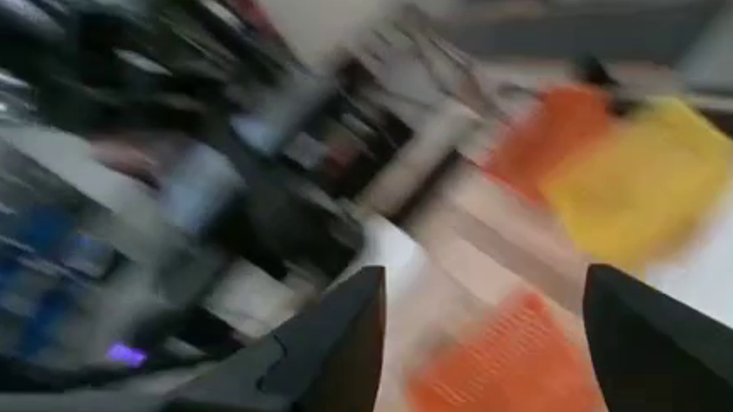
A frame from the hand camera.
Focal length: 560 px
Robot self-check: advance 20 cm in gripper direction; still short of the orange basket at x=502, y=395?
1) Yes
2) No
1
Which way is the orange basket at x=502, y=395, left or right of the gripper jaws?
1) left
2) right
2
